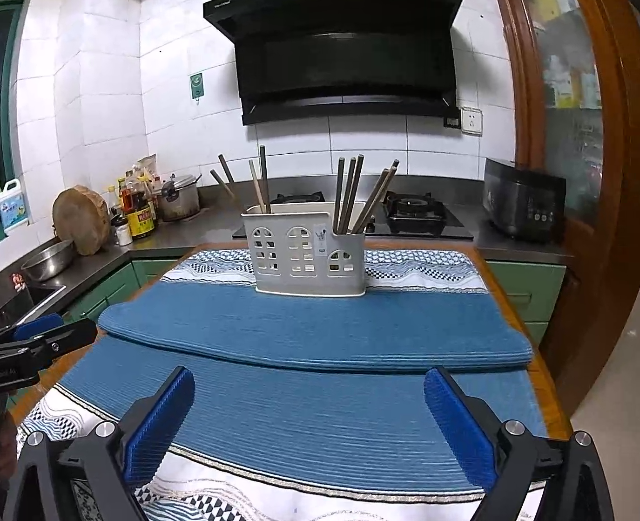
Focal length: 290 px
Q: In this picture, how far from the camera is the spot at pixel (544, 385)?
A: Approx. 10 inches
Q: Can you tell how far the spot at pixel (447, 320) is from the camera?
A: Approx. 15 inches
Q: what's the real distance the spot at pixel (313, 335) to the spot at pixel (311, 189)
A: Approx. 38 inches
